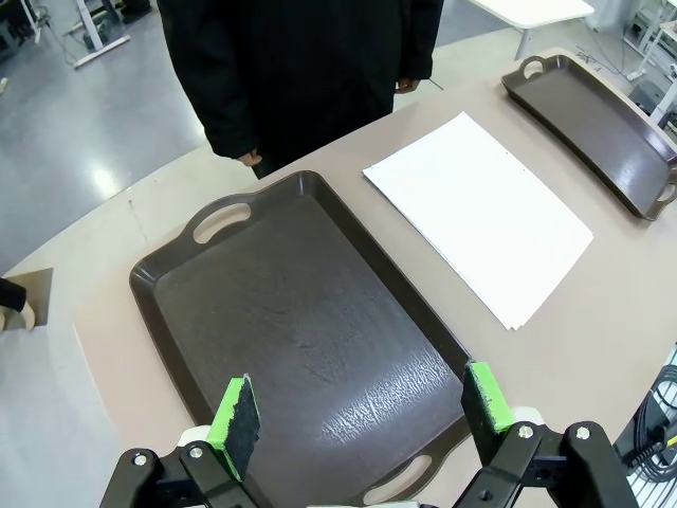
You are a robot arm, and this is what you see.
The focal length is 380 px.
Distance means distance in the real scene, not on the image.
The distance separating the spot at <33, 395> and the spot at <619, 227> is roughly one hundred ninety-six centimetres.
Of the spot at <33, 395> and the spot at <78, 130>, the camera is farther from the spot at <78, 130>.
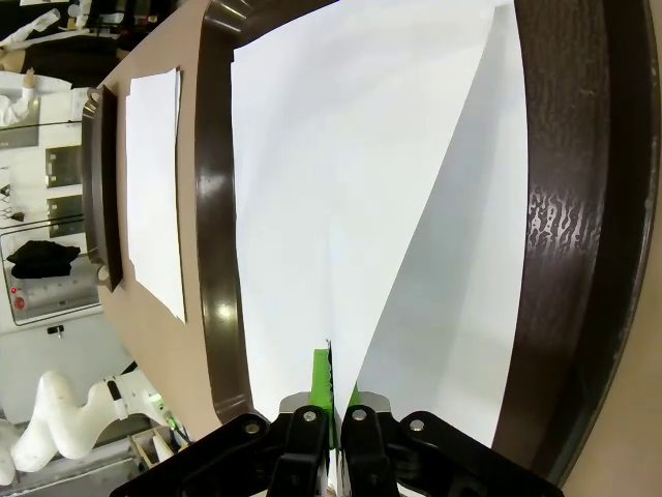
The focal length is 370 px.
The distance separating the spot at <450, 103> and the spot at <25, 278> is roughly four hundred sixty-six centimetres.
Of the spot at <320, 435> and the spot at <25, 278>, the camera is farther from the spot at <25, 278>.
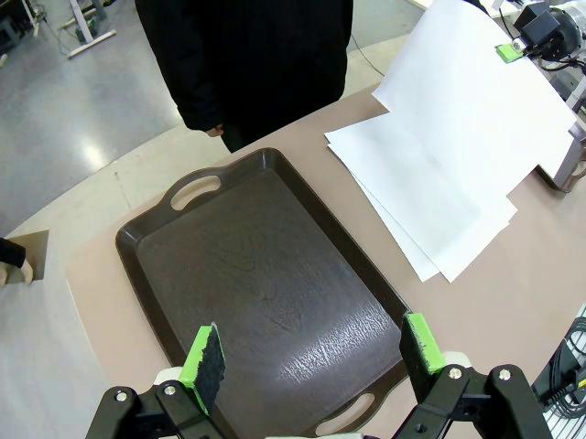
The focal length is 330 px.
The distance separating the spot at <27, 113> and the spot at <145, 424> is roughly two hundred seventy-five centimetres.
Of the spot at <372, 361> and the spot at <175, 164>, the camera is farther from the spot at <175, 164>.
